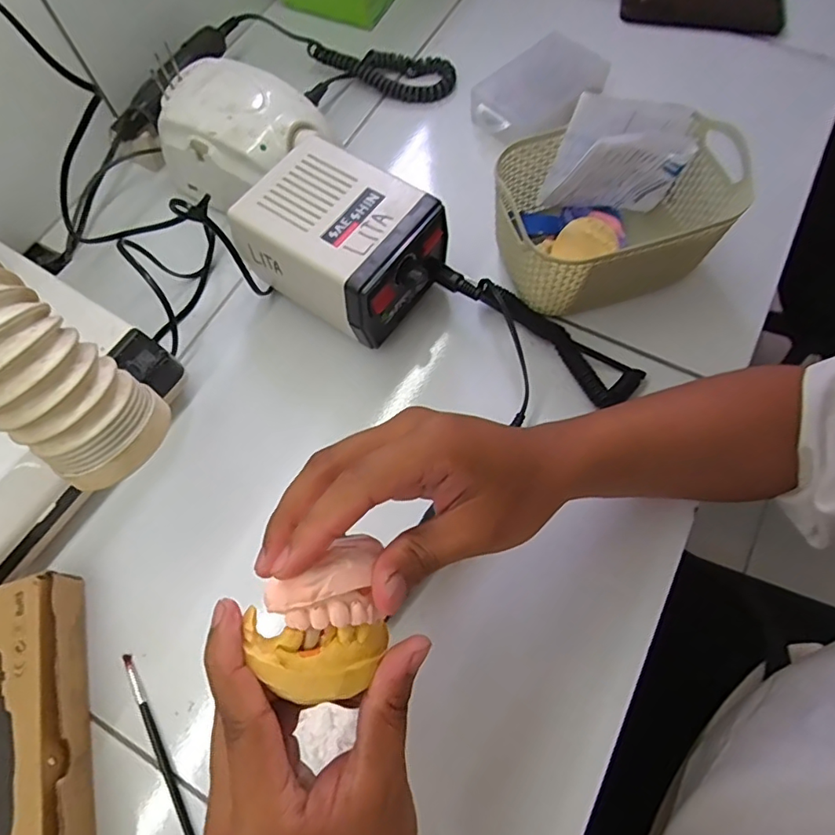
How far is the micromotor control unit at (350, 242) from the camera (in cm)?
41.2
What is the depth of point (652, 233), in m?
0.374
